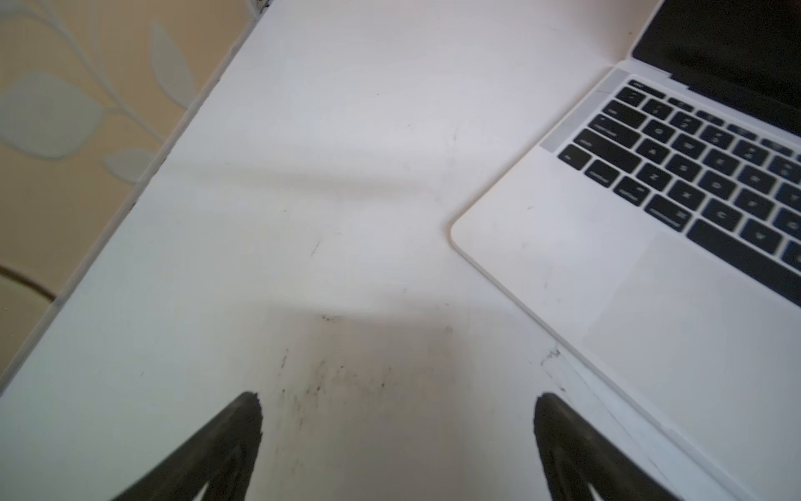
EE-frame delta to the silver laptop: 5 inches right, then 1 inch up, then 3 inches forward
